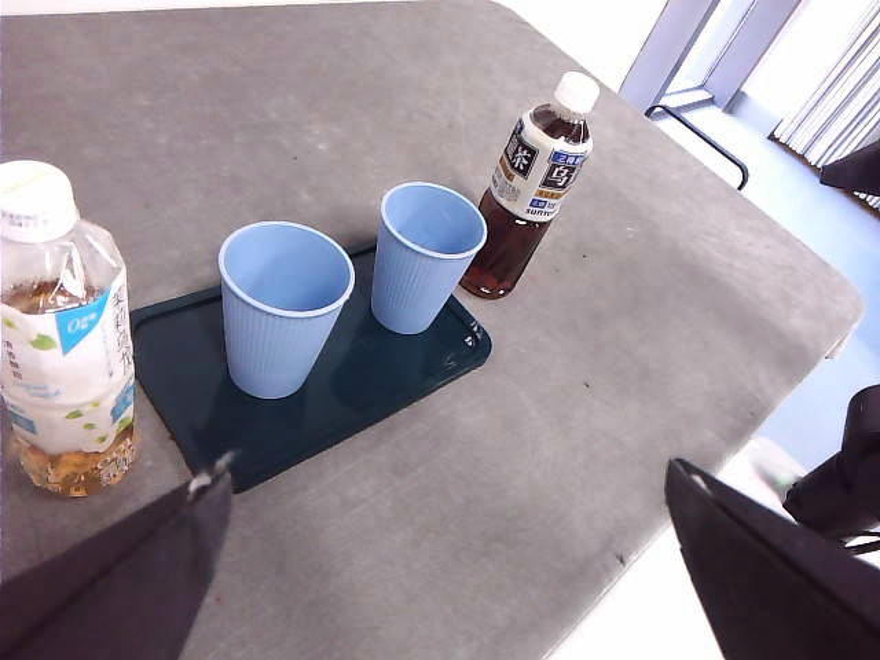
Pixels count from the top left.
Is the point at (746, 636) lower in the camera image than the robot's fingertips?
Yes.
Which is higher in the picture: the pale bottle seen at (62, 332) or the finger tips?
The pale bottle seen at (62, 332).
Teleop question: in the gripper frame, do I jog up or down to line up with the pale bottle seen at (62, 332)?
Down.
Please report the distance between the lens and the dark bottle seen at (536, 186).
50.4 cm.
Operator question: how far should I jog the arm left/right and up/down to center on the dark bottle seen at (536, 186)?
6.9 cm right, then 0.4 cm up.
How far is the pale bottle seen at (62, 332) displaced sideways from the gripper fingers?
16.2 cm left.
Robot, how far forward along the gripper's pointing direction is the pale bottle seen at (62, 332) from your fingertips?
13.9 cm.
